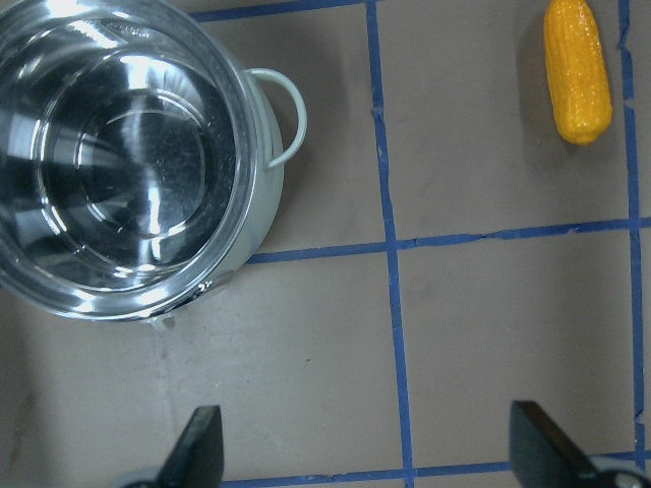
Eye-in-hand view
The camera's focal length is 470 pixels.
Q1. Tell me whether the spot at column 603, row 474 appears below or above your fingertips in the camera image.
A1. The spot at column 603, row 474 appears below the fingertips in the camera image.

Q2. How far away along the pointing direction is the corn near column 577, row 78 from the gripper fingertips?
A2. 26.4 centimeters from the fingertips.

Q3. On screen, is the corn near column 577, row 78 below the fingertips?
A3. No.

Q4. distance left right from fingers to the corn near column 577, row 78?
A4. My estimate is 20.4 centimeters right.

